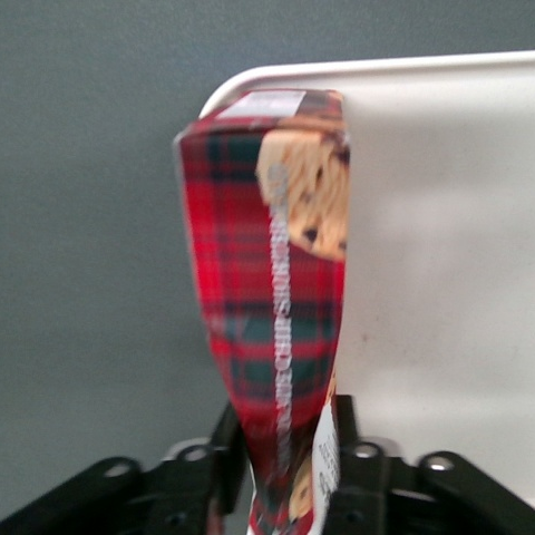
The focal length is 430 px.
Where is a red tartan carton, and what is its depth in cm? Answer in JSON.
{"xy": [263, 164], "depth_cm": 9.9}
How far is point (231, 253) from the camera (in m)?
0.108
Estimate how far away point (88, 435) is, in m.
0.265
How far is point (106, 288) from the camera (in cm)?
22.2
